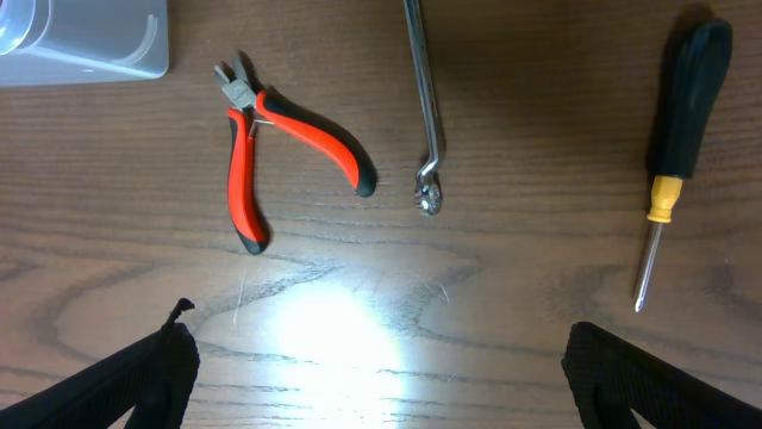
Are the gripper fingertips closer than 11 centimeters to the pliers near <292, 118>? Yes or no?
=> No
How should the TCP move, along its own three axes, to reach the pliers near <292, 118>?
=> Left 4.7 centimeters, up 3.1 centimeters, forward 13.9 centimeters
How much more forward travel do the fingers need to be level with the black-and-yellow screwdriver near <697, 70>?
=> 12.5 centimeters
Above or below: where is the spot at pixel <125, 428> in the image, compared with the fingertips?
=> Below
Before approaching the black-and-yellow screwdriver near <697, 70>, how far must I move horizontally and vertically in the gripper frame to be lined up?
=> Right 15.3 centimeters, up 5.7 centimeters
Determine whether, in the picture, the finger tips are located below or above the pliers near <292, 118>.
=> Below
